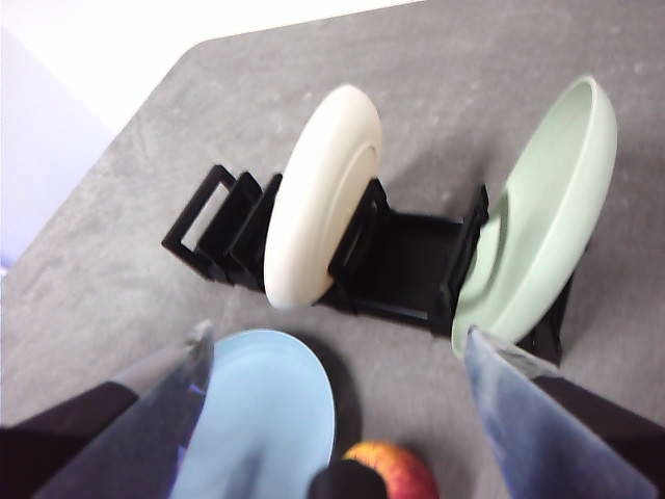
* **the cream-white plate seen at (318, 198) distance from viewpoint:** 32.0 centimeters
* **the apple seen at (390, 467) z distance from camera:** 29.9 centimeters
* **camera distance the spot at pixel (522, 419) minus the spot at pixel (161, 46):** -92.2 centimeters
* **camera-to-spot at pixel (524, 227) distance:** 37.9 centimeters
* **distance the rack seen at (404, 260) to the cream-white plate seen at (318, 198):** 16.4 centimeters
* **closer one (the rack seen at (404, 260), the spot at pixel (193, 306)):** the rack seen at (404, 260)
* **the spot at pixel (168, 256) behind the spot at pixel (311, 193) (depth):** 31.8 centimeters
